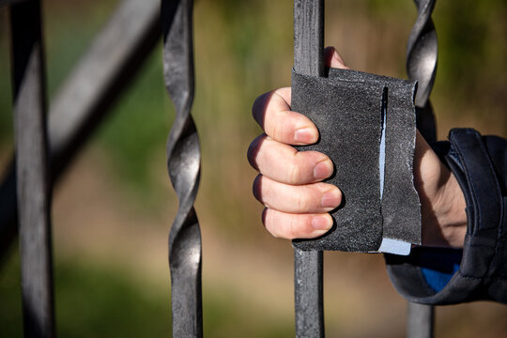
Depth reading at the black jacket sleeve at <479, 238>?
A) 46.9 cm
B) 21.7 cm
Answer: A) 46.9 cm
